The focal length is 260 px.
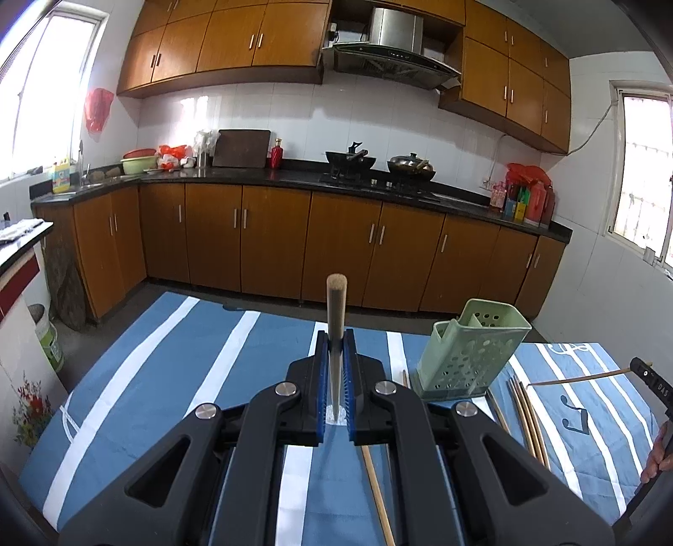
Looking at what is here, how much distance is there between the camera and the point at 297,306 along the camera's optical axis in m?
1.621

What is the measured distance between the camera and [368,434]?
2.45 inches

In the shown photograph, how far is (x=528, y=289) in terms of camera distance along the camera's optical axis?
1.558 metres

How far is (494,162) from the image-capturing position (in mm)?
1707

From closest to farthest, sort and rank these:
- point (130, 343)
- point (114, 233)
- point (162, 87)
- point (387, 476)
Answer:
point (387, 476) < point (130, 343) < point (114, 233) < point (162, 87)

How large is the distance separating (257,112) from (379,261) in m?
1.389

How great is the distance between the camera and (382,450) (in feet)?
0.818

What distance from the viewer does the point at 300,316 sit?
1530 millimetres

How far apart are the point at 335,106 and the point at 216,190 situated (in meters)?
1.026

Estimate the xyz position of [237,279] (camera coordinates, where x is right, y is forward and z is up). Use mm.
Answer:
(-604, 1521, -41)

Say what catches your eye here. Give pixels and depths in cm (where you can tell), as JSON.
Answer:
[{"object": "chopstick", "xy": [337, 313]}, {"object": "green holder", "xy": [471, 349], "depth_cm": 27.9}, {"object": "table", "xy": [168, 357], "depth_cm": 31.4}]

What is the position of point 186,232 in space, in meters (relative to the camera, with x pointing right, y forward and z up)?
(-0.903, 1.378, 0.243)

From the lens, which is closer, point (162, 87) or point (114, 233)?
point (114, 233)

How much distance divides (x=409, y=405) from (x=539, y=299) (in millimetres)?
2227

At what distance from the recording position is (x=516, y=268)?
149.2cm

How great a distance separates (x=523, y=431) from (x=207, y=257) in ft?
5.359

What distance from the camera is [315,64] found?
1.153 meters

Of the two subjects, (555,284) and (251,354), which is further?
(555,284)
